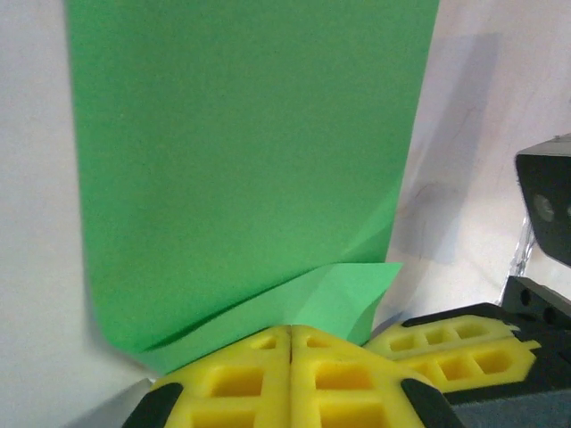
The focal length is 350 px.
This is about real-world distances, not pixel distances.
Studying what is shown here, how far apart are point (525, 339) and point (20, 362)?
13.2 cm

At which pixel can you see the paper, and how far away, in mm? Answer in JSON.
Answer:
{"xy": [250, 161], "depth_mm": 72}

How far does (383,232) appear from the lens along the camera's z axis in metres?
0.12

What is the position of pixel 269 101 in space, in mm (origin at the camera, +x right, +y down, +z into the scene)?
(-3, -23, 72)

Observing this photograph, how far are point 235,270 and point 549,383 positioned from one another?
89 mm

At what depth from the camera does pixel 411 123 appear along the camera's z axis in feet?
0.38

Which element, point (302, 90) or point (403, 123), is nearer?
point (302, 90)

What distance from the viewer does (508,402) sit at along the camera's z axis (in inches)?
3.58

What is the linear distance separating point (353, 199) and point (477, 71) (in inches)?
4.73

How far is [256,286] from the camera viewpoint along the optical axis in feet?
0.27

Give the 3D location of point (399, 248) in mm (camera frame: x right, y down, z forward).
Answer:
(47, 14, 144)

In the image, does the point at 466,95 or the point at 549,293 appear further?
the point at 466,95

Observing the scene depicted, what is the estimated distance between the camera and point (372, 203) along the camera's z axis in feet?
0.36

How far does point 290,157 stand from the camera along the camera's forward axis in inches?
3.16

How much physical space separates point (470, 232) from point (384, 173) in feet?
0.49

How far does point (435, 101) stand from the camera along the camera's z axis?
0.462ft

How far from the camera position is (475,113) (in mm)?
182

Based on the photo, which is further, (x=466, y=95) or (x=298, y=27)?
(x=466, y=95)
